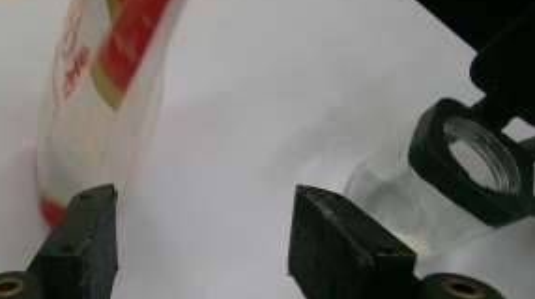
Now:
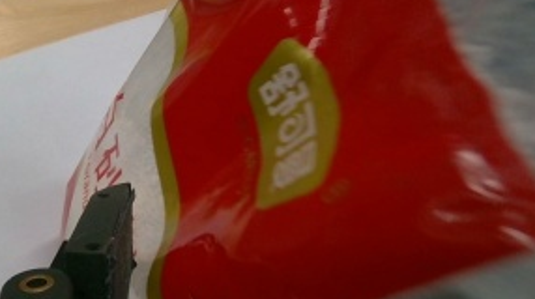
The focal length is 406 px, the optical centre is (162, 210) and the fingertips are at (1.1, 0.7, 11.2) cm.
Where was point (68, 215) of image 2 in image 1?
[40, 126]
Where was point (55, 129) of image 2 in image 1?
[37, 58]
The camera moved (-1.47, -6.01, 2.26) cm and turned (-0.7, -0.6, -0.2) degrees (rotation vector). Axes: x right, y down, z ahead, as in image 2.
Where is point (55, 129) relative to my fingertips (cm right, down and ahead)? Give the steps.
Same point in image 1: (37, 58)
Lens distortion: small
Without the rotation = (37, 58) rotated by (0.7, 0.6, 0.2) degrees = (42, 52)
Disparity in y = 52 - 129 = -77 px
Pixels from centre = 52 - 210 = -158 px
Depth = (focal length × move down - pixels from centre × move ahead) / disparity = (406 × (-6.01) - (-158) × 2.26) / (-77) = (-2440.06 - (-357.08)) / (-77) = -2082.98 / (-77) = 27.1 cm
Right of the camera = (x - centre x) × depth / focal length = (55 - 162) × 27.1 / 406 = -7.1 cm
Down from the camera = (y - centre y) × depth / focal length = (129 - 210) × 27.1 / 406 = -5.4 cm
Offset = (right, down, depth) - fingertips = (-7.1, -5.4, 27.1) - (1.1, 0.7, 11.2) = (-8.2, -6.1, 15.9) cm
Between the fingers? no
